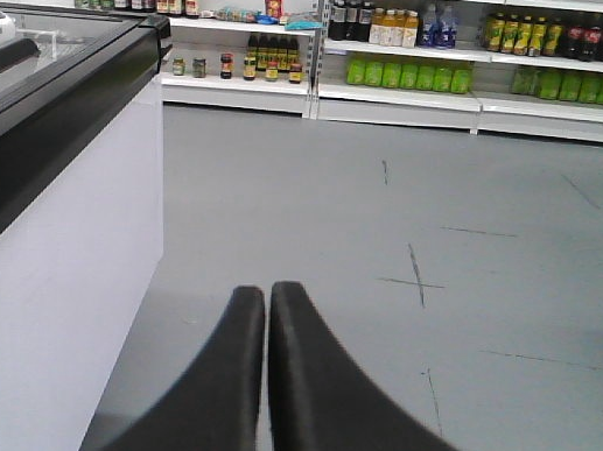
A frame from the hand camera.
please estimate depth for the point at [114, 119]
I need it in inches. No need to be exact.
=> 32 inches.
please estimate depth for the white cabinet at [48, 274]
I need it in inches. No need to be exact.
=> 25 inches.
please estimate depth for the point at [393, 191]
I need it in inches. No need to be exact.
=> 97 inches.
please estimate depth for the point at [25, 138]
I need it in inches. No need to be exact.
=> 20 inches.
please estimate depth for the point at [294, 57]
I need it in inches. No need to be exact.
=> 131 inches.
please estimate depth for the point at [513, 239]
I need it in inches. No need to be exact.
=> 86 inches.
